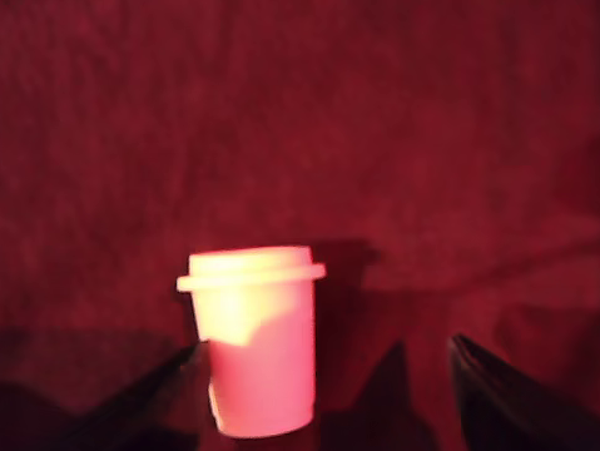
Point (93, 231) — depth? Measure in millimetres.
161

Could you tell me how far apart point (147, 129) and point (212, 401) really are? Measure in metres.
0.082

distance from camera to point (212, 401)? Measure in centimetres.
12.9

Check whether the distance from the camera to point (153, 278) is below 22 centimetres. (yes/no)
Yes

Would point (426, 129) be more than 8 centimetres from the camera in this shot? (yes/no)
Yes

